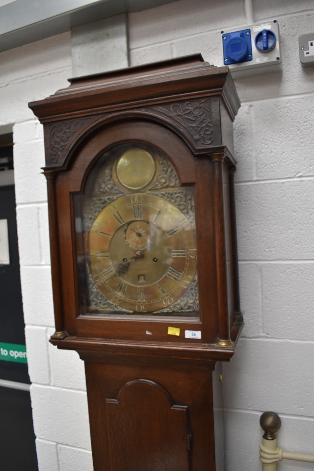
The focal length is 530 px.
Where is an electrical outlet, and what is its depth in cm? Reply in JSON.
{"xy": [252, 49], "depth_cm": 147.8}
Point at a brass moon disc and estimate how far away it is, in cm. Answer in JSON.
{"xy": [135, 168], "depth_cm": 136.0}
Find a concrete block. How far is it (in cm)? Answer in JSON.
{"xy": [244, 145], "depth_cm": 154.7}
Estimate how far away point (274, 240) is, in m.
1.531
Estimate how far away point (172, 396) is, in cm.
138.4
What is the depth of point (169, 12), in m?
1.611
